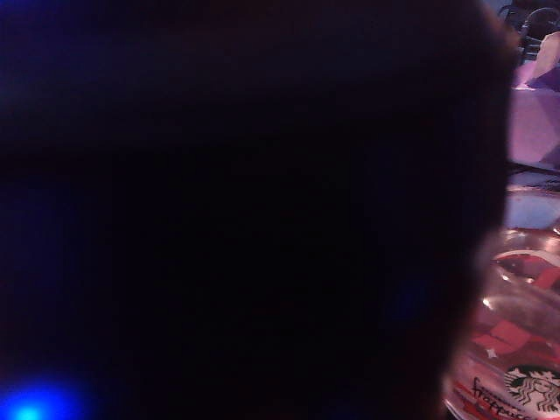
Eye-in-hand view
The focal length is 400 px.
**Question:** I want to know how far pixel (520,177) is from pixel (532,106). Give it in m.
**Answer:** About 0.061 m.

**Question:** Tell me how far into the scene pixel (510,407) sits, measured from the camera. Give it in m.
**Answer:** About 0.161 m.

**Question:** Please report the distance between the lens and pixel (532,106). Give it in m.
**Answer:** About 0.336 m.

